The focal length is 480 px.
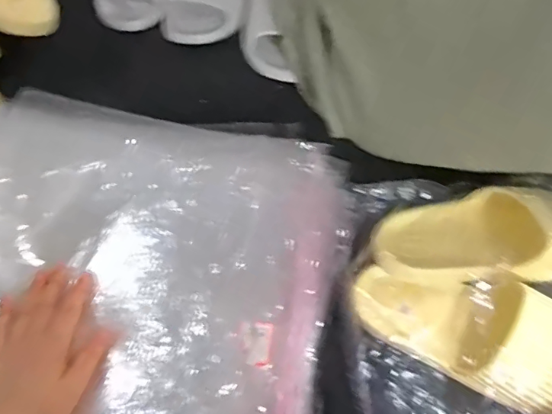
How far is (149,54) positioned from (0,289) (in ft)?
1.12

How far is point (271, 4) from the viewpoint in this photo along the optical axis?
645mm

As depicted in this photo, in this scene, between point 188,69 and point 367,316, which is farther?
point 188,69

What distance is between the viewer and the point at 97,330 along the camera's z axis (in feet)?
1.54

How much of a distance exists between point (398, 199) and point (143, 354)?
29.4 centimetres

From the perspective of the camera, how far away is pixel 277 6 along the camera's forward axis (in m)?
0.63

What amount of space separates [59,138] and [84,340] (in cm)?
21.7

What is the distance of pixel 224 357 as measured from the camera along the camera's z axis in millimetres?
426

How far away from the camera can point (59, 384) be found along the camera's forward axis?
448 millimetres

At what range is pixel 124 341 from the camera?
0.46 m

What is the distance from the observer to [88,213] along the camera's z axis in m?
0.52

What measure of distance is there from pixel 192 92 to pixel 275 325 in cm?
34.2

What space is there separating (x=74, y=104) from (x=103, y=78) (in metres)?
0.08

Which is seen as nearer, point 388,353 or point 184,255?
point 388,353

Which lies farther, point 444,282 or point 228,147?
point 228,147

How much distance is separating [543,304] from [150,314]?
0.36 metres

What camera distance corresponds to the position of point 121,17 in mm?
688

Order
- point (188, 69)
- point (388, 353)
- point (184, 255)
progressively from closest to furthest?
point (388, 353)
point (184, 255)
point (188, 69)

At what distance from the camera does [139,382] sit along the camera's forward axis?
0.44m

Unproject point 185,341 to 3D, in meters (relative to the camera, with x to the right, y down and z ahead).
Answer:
(-0.081, 0.122, 0.445)

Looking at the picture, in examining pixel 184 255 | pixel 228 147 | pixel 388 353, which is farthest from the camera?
pixel 228 147

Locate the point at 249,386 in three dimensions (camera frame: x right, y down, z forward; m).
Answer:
(-0.021, 0.151, 0.410)

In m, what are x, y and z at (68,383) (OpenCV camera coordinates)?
(-0.186, 0.159, 0.449)
